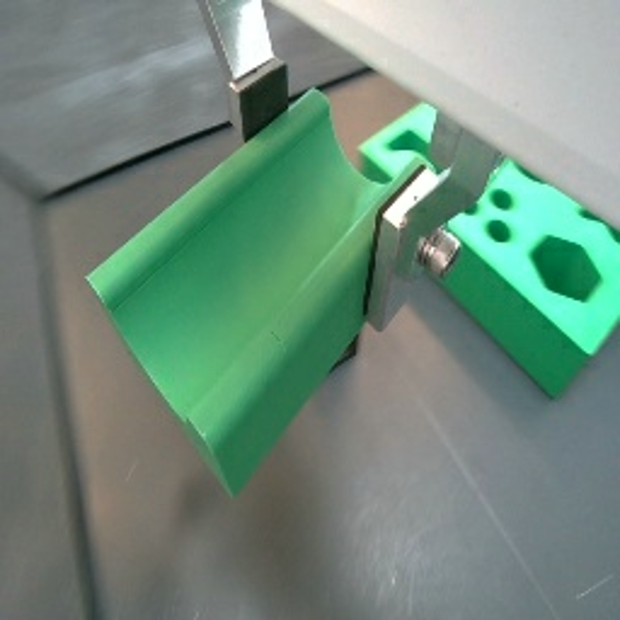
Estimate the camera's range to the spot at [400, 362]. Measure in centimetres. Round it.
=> From the viewpoint of this photo, the spot at [400, 362] is 31 centimetres away.
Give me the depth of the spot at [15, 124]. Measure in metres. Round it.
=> The spot at [15, 124] lies at roughly 0.40 metres from the camera.
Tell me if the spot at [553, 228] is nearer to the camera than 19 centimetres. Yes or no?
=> No.
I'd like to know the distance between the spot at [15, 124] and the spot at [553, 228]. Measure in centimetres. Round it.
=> The straight-line distance between the spot at [15, 124] and the spot at [553, 228] is 53 centimetres.
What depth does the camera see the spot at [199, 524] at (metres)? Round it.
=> The distance from the camera to the spot at [199, 524] is 0.26 metres.
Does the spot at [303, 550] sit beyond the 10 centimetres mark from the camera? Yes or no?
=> Yes.
